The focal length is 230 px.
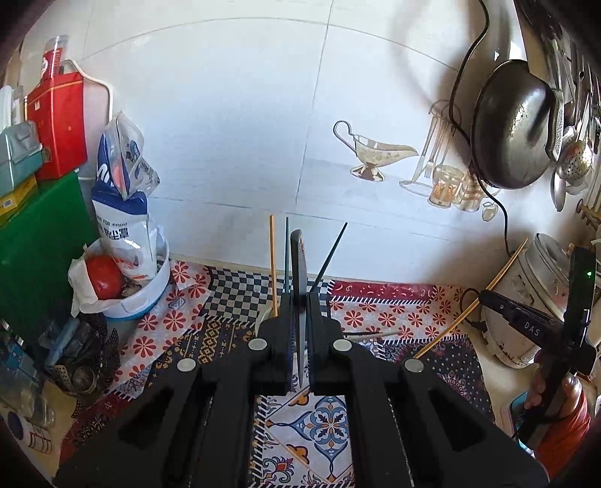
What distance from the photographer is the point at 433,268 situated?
43.5cm

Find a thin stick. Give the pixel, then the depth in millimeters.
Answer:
(378, 335), 393 millimeters

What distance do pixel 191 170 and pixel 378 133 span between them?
283mm

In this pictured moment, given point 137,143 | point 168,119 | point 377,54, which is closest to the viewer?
point 377,54

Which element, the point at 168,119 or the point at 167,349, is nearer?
the point at 168,119

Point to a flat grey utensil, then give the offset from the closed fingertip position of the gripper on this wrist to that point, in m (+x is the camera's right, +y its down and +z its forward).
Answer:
(299, 259), offset (-0.001, -0.025, 0.000)

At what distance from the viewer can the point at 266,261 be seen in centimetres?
42.8

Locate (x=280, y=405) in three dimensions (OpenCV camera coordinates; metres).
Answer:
(-0.030, 0.240, 0.275)

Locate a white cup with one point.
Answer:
(263, 319)

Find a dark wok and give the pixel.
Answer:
[511, 124]

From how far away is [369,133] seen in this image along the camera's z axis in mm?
284

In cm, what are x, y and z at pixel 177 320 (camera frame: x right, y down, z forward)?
(-20.9, 13.4, 33.6)

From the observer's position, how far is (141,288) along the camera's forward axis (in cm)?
29.9

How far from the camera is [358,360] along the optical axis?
67mm

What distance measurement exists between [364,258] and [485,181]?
27.3 centimetres

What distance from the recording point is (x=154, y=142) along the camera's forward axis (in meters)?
0.286

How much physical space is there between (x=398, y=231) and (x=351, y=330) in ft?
0.660

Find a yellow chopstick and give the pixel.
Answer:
[273, 263]

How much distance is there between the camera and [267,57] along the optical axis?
0.223 metres

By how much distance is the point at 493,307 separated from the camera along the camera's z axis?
186 mm

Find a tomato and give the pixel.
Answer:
(103, 282)

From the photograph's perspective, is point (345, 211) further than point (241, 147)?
Yes

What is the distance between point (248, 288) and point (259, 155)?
10.07 inches
